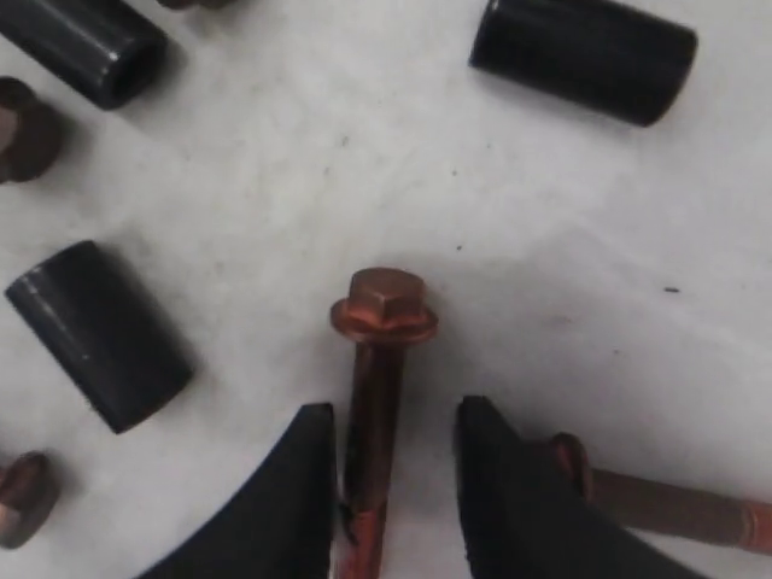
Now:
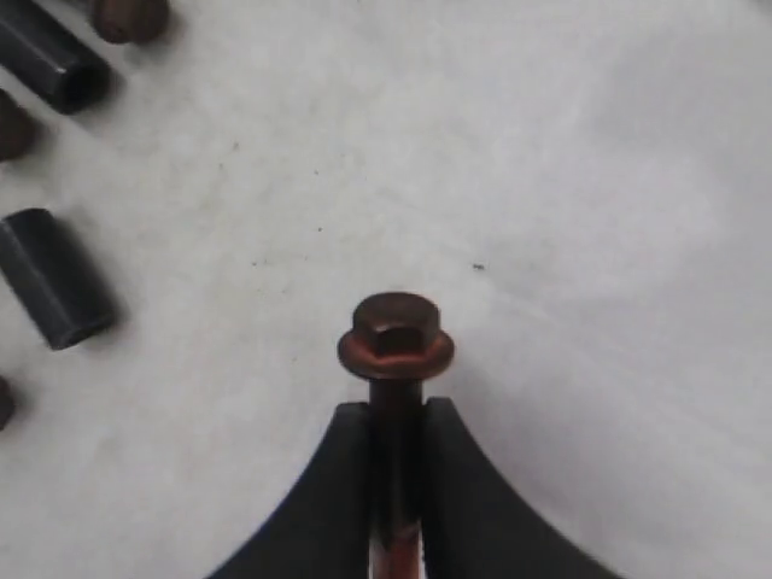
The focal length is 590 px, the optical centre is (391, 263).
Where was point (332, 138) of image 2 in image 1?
[478, 125]
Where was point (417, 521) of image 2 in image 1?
on the gripper
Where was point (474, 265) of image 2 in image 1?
[667, 288]
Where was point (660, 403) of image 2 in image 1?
out of view
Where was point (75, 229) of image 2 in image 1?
[129, 261]
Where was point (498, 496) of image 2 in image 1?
on the gripper
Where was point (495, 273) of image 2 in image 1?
[697, 298]
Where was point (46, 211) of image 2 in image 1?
[92, 244]
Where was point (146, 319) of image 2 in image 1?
[231, 370]
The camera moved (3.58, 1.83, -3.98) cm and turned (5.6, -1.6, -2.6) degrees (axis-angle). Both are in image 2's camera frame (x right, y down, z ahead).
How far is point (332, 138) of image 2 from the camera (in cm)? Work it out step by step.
In image 1: (478, 125)
Lens distortion: small
Corrected for the turn = (478, 125) rotated by (-5.6, 1.6, 2.6) degrees = (498, 189)
Shift in x = 498 − 332 = 166 px
Pixels from centre = 498 − 391 = 107 px
Depth = (focal length × move right − pixels from centre × move ahead) ÷ shift = (590 × 3.58 − 107 × (-3.98)) ÷ 166 = (2112.2 − (-425.86)) ÷ 166 = 2538.06 ÷ 166 = 15.3 cm
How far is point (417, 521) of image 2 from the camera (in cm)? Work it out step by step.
In image 1: it moves with the camera, so can't triangulate
Depth ≈ 10.4 cm
